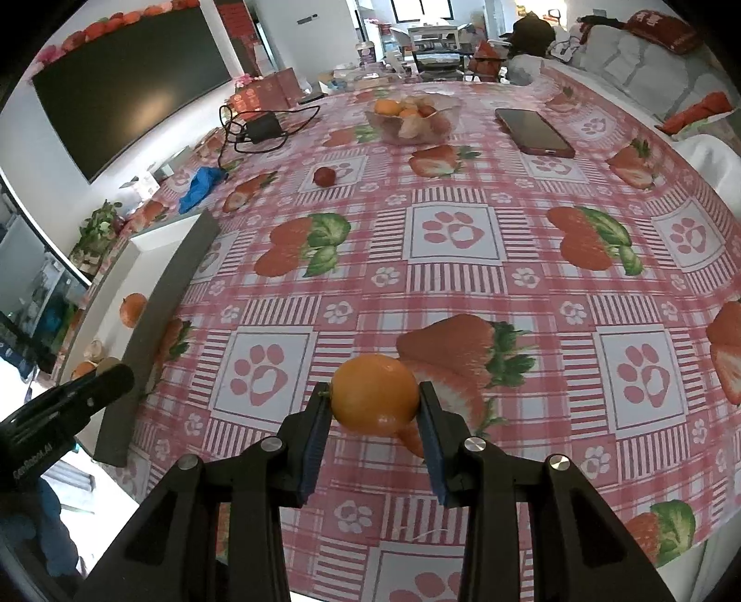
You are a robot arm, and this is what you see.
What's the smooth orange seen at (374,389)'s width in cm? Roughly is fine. 3
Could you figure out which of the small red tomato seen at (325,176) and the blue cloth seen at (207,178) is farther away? blue cloth
